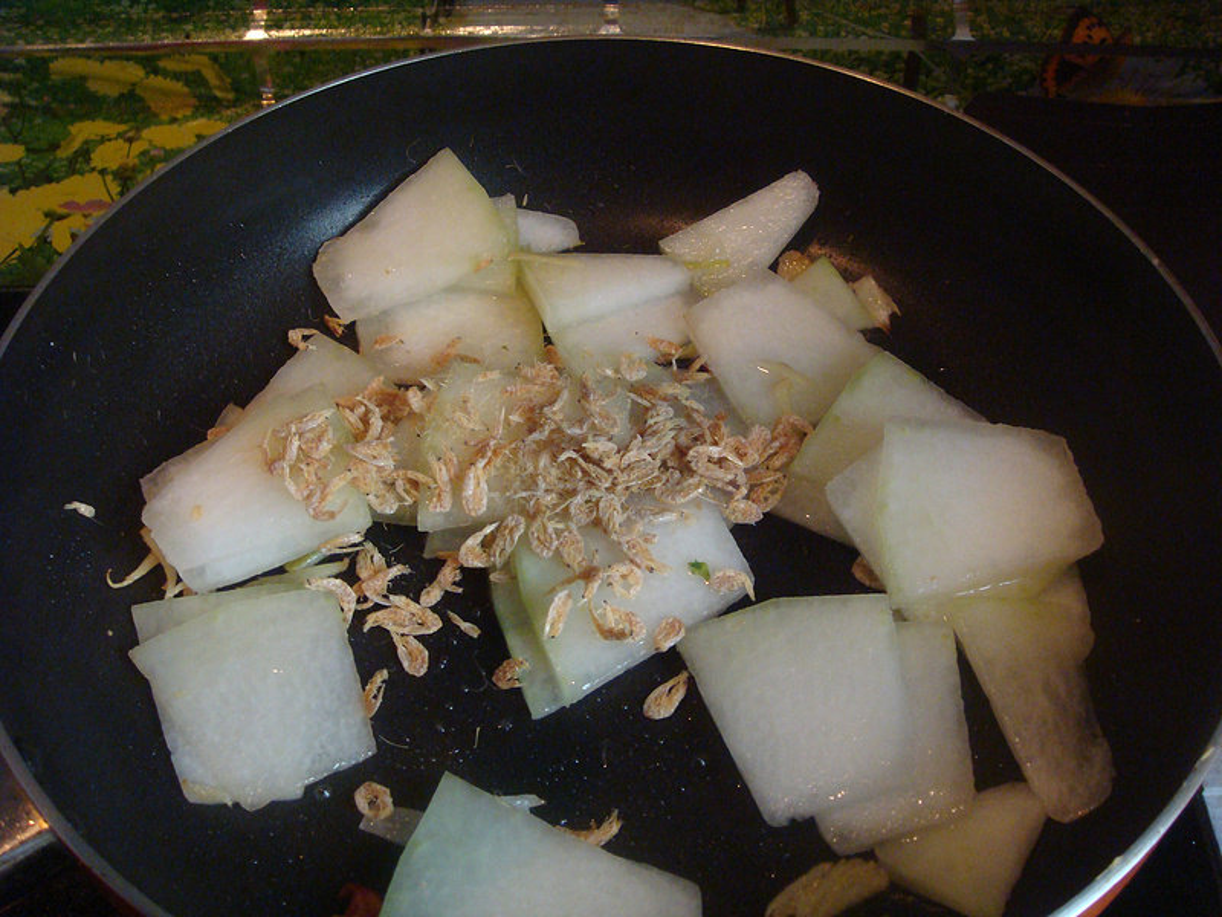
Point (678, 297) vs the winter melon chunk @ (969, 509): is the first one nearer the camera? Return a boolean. False
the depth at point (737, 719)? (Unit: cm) 28.1
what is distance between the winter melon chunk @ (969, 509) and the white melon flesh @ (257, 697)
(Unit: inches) 6.4
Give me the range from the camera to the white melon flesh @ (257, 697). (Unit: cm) 28.0
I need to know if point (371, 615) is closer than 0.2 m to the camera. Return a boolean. False
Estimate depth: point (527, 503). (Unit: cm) 30.3
